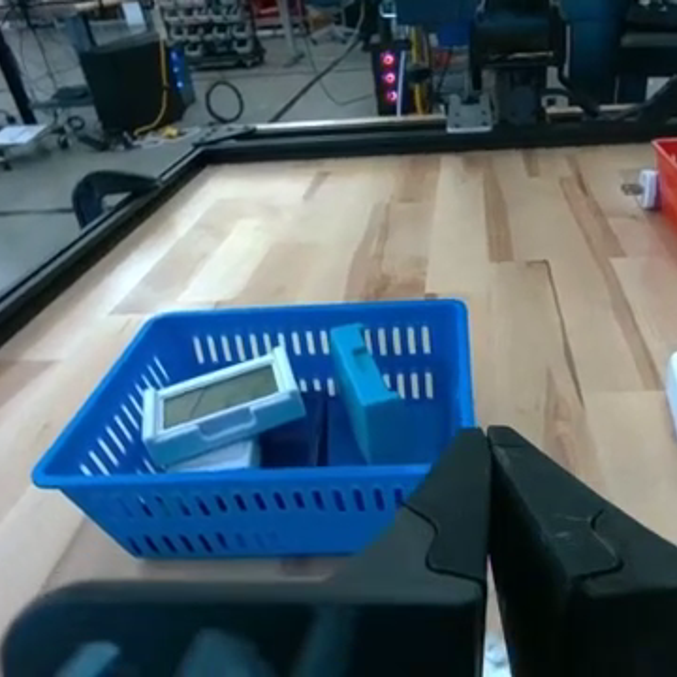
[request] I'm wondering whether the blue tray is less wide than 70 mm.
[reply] No
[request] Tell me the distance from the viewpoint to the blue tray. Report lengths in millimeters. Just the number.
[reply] 214
